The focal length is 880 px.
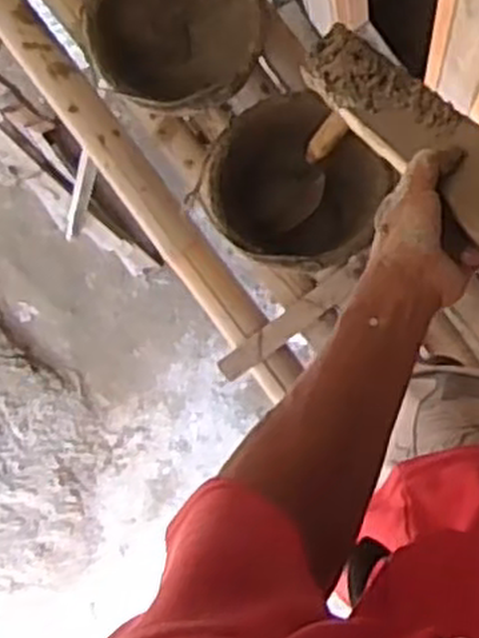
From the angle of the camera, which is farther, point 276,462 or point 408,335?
point 408,335

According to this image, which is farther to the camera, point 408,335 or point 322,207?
point 322,207

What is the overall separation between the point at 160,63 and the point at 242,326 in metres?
0.42

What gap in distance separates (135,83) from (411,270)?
0.87 metres

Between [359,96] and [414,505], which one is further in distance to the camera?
[359,96]

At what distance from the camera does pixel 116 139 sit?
1.40 meters

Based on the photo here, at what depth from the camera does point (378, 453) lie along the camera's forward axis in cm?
53.2

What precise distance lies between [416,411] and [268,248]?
60.2 cm

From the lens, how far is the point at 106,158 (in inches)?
54.33

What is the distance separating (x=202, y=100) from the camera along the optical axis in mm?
1255

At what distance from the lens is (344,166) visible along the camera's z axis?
4.185ft

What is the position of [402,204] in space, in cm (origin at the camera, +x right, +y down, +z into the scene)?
(10.8, -7.6, 57.4)

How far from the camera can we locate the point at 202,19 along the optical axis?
4.311 feet

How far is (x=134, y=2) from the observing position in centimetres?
127.2

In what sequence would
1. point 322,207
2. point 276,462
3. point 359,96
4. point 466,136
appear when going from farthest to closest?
1. point 322,207
2. point 359,96
3. point 466,136
4. point 276,462

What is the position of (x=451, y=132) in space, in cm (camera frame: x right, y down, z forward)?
(15.5, -13.6, 63.1)

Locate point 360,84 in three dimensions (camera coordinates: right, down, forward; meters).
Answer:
(0.102, -0.198, 0.730)

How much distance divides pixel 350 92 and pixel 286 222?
0.55 meters

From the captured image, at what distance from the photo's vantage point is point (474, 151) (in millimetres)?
598

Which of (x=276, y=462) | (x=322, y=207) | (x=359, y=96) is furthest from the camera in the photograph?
(x=322, y=207)

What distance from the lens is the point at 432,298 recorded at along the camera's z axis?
1.855 feet

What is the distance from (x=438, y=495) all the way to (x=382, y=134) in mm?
284

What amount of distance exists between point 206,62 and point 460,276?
0.87m
